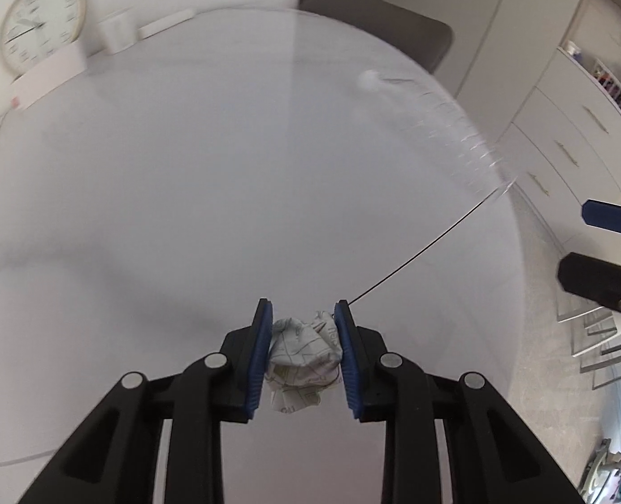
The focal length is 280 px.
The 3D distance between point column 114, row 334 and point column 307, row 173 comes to 22 cm.
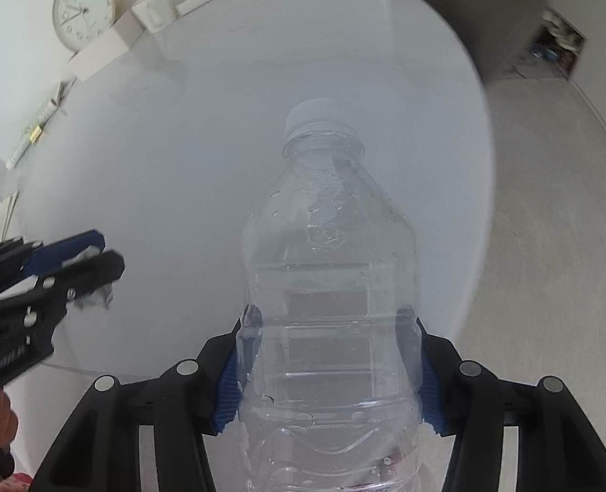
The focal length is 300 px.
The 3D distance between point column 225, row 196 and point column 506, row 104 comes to 136 cm.
